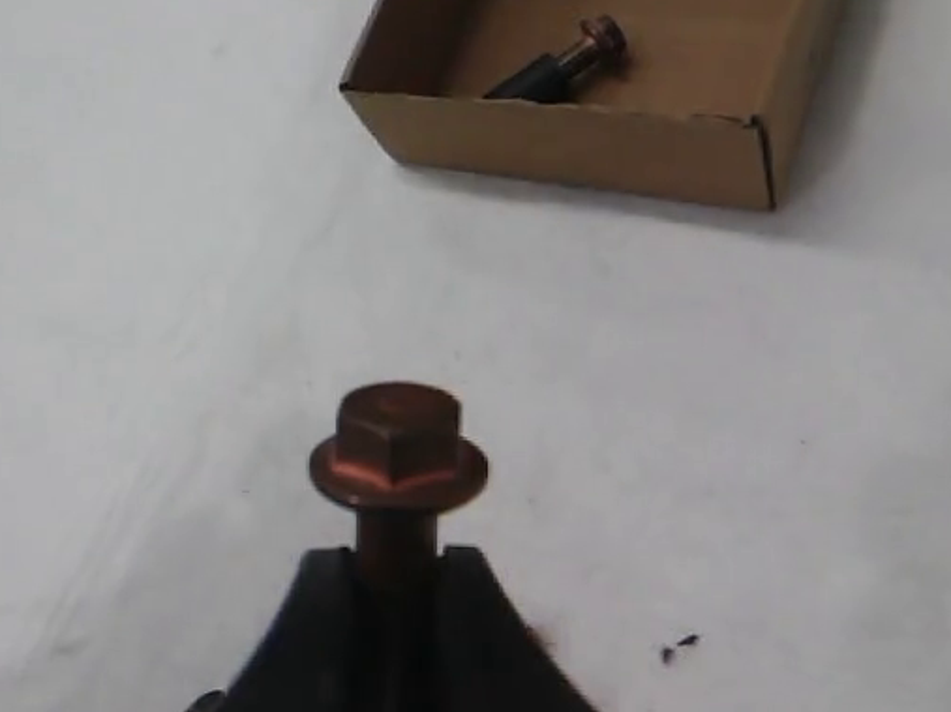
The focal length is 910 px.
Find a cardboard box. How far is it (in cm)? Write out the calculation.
Pixel: (565, 147)
Endpoints: (372, 9), (819, 69)
Size in the image = √((819 - 372)² + (69 - 9)²) = 451 px
Actual size ≈ 15.4 cm
Distance from the camera = focal length × actual size / size in the image = 910 × 15.4 / 451 = 31.1 cm
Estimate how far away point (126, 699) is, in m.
0.324
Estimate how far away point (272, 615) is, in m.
0.315
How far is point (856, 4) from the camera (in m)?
0.324
